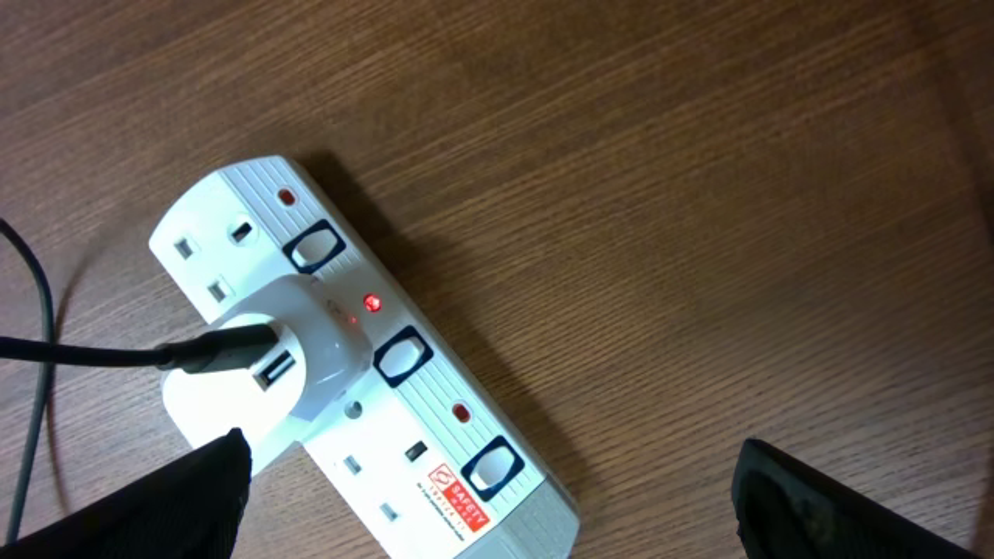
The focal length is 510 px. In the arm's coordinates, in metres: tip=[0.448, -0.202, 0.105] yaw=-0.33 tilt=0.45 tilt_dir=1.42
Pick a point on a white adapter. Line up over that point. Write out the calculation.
White adapter: pixel (361, 390)
Where the gripper would land: (516, 364)
Offset right in the picture ≈ -0.058 m
Offset up in the picture ≈ -0.007 m
Picture right, in the arm's axes = (cos(yaw), sin(yaw)) = (cos(-0.33), sin(-0.33)) = (0.946, -0.324)
Picture up, in the arm's axes = (-sin(yaw), cos(yaw)) = (0.324, 0.946)
Move = offset right × picture right + offset up × picture up = -0.058 × (0.946, -0.324) + (-0.007) × (0.324, 0.946) = (-0.057, 0.012) m
Target = tip + move = (0.448, -0.202) + (-0.057, 0.012) = (0.391, -0.190) m
Length of the move = √((-0.057)² + 0.012²) = 0.058 m
Lined up before the move (within 0.02 m)? 0.058 ≥ 0.02, so no
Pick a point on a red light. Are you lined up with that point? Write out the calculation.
Red light: pixel (375, 303)
Where the gripper would land: (516, 364)
Offset right in the picture ≈ -0.054 m
Offset up in the picture ≈ 0.026 m
Picture right, in the arm's axes = (cos(yaw), sin(yaw)) = (cos(-0.33), sin(-0.33)) = (0.946, -0.324)
Picture up, in the arm's axes = (-sin(yaw), cos(yaw)) = (0.324, 0.946)
Move = offset right × picture right + offset up × picture up = -0.054 × (0.946, -0.324) + 0.026 × (0.324, 0.946) = (-0.043, 0.042) m
Target = tip + move = (0.448, -0.202) + (-0.043, 0.042) = (0.405, -0.160) m
Length of the move = √((-0.043)² + 0.042²) = 0.060 m
Lined up (within 0.02 m)? 0.060 ≥ 0.02, so no
